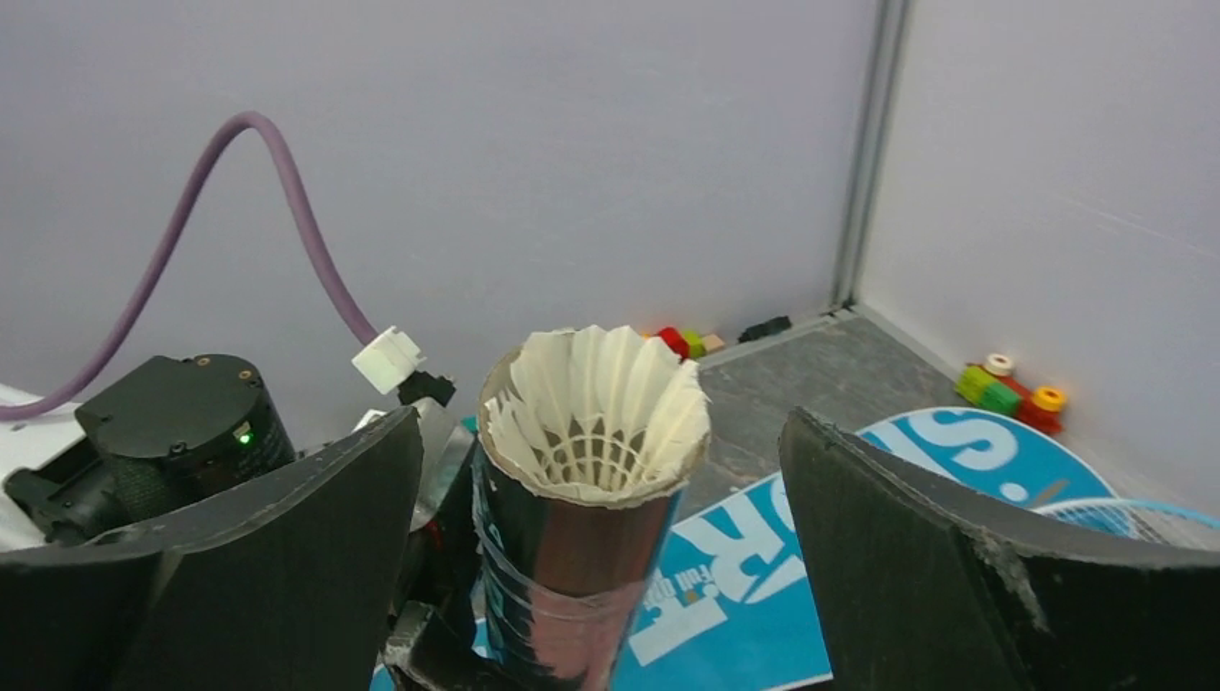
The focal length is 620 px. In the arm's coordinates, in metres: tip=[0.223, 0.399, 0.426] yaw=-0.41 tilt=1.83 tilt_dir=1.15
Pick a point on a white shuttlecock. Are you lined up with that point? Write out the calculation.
White shuttlecock: at (599, 425)
Going straight down, the gripper lands at: (609, 506)
Offset right in the picture ≈ -0.004 m
Offset up in the picture ≈ 0.036 m
Picture right, in the arm's axes = (cos(yaw), sin(yaw)) = (cos(-0.41), sin(-0.41)) = (0.917, -0.399)
Picture up, in the arm's axes = (-sin(yaw), cos(yaw)) = (0.399, 0.917)
Move = offset right × picture right + offset up × picture up = -0.004 × (0.917, -0.399) + 0.036 × (0.399, 0.917) = (0.011, 0.035) m
Goal = tip + move = (0.223, 0.399) + (0.011, 0.035) = (0.234, 0.434) m
Length of the move = √(0.011² + 0.035²) = 0.037 m
Lined up (within 0.02 m)? 0.037 ≥ 0.02, so no
